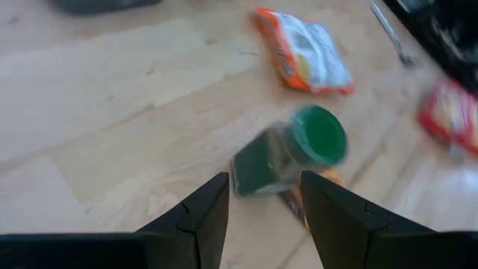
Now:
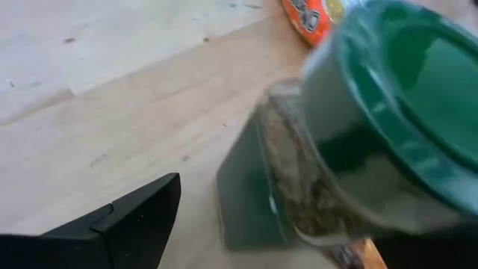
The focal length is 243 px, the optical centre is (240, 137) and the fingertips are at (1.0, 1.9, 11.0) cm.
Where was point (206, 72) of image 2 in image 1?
[225, 98]
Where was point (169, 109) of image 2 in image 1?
[204, 119]
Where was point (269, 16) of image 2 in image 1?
[264, 61]
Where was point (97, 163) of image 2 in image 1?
[169, 147]
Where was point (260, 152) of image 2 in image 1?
[266, 147]
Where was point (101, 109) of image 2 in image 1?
[169, 117]
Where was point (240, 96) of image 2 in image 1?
[244, 114]
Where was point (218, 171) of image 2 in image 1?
[235, 157]
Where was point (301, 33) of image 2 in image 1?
[283, 76]
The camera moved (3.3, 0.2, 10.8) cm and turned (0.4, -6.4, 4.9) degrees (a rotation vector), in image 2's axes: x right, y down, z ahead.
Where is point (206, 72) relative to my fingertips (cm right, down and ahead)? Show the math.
Match in image 1: (225, 98)
Lens distortion: small
With the camera's turn undone = (225, 98) rotated by (-0.4, 6.4, -4.9) degrees = (249, 100)
Disparity in x = 249 − 206 = 43 px
Pixels from centre = 249 − 240 = 9 px
Depth = (focal length × move right − pixels from centre × move ahead) ÷ disparity = (243 × 3.3 − 9 × 10.8) ÷ 43 = (801.9 − 97.2) ÷ 43 = 704.7 ÷ 43 = 16.4 cm
Right of the camera = (x − centre x) × depth ÷ focal length = (206 − 240) × 16.4 ÷ 243 = -2.3 cm
Down from the camera = (y − centre y) × depth ÷ focal length = (72 − 137) × 16.4 ÷ 243 = -4.4 cm
From the fingertips = (right, down, depth) − fingertips = (-2.3, -4.4, 16.4) − (1.0, 1.9, 11.0) = (-3.3, -6.3, 5.4) cm
Between the fingers? no
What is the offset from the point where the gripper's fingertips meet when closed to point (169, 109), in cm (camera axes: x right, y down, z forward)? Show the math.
Match in image 1: (204, 119)
Lens distortion: small
With the camera's turn undone = (204, 119) rotated by (-0.4, 6.4, -4.9) degrees = (230, 123)
Disparity in x = 230 − 169 = 61 px
Pixels from centre = 230 − 240 = -10 px
Depth = (focal length × move right − pixels from centre × move ahead) ÷ disparity = (243 × 3.3 − (-10) × 10.8) ÷ 61 = (801.9 − (-108)) ÷ 61 = 909.9 ÷ 61 = 14.9 cm
Right of the camera = (x − centre x) × depth ÷ focal length = (169 − 240) × 14.9 ÷ 243 = -4.4 cm
Down from the camera = (y − centre y) × depth ÷ focal length = (109 − 137) × 14.9 ÷ 243 = -1.7 cm
From the fingertips = (right, down, depth) − fingertips = (-4.4, -1.7, 14.9) − (1.0, 1.9, 11.0) = (-5.4, -3.6, 3.9) cm
Between the fingers? no
